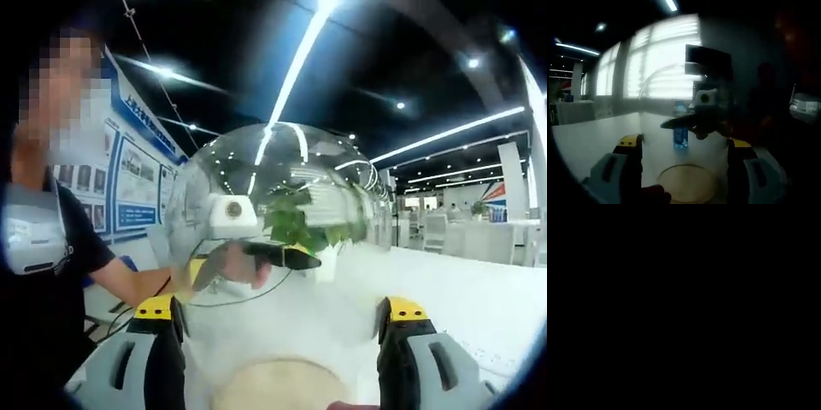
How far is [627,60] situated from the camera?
5.850ft

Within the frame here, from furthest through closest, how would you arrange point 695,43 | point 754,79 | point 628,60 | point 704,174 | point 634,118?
point 628,60 > point 695,43 > point 754,79 > point 634,118 > point 704,174

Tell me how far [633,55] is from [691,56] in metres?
1.69

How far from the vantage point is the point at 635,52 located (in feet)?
5.59

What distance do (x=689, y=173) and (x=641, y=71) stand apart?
6.107ft

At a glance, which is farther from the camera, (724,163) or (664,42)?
(664,42)

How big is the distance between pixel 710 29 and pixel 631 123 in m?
1.83

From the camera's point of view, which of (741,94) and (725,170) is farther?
(741,94)

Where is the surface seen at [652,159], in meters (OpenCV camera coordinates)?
(-0.124, 0.221, 0.259)

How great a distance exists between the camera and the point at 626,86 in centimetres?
172.4

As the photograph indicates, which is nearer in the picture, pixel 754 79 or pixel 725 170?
pixel 725 170

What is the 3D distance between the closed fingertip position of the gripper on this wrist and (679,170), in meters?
0.18

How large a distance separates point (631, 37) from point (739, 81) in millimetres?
3013

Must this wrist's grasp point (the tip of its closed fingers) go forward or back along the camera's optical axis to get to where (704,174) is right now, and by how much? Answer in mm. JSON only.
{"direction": "forward", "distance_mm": 60}

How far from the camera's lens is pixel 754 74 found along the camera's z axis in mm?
1023

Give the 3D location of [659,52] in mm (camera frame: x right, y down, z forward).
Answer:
(-511, -876, 1497)

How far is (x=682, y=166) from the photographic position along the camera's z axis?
8.65 inches

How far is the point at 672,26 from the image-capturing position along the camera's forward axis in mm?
1454

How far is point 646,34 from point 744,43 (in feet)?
7.00

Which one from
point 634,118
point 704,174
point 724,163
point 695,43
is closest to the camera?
point 704,174

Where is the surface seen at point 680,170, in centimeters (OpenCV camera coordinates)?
(-1.9, 20.9, 19.8)

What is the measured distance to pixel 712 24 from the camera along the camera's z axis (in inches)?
48.15

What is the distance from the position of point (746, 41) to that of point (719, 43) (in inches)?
20.47

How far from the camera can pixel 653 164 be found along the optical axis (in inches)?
9.05

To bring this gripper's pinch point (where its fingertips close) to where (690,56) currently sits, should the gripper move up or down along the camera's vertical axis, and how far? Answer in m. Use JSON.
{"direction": "up", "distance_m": 0.496}

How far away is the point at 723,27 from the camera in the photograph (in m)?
1.16

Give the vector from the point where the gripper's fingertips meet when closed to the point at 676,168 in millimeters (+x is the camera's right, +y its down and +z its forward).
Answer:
(-27, 158, 85)
